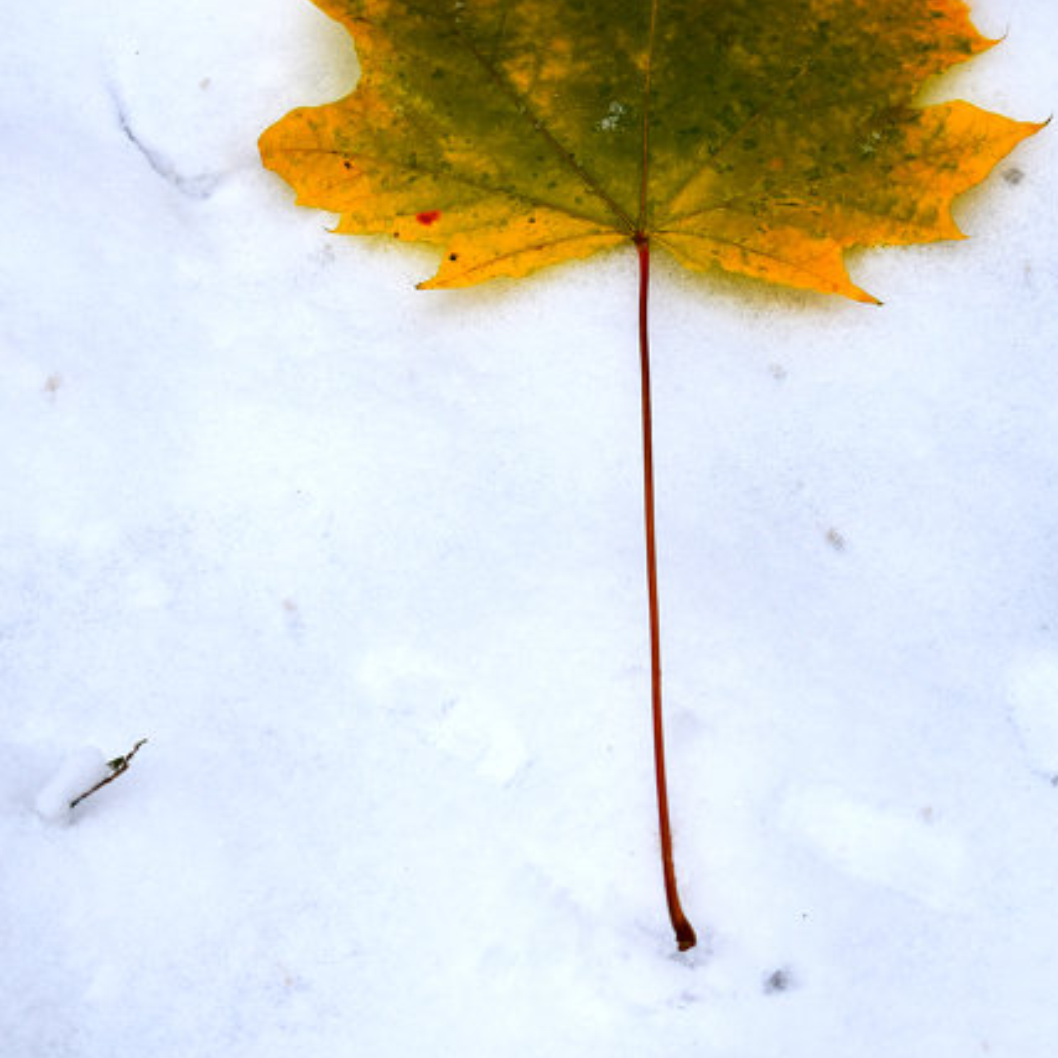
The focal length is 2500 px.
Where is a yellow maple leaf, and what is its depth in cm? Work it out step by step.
Pixel: (638, 105)
Edge pixels: (291, 115), (1024, 135)
Span in the image = sqrt((1024 - 291)^2 + (135 - 115)^2) = 733 px
True span ≈ 12.0 cm
Depth = focal length * true span / span in the image = 2500 * 12.0 / 733 = 40.9 cm
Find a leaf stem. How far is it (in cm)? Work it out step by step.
Pixel: (655, 615)
Edge pixels: (640, 234), (680, 947)
Span in the image = sqrt((680 - 640)^2 + (947 - 234)^2) = 714 px
True span ≈ 11.7 cm
Depth = focal length * true span / span in the image = 2500 * 11.7 / 714 = 41.0 cm
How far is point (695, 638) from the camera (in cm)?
42.6
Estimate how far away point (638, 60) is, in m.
0.410
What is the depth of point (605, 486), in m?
0.431
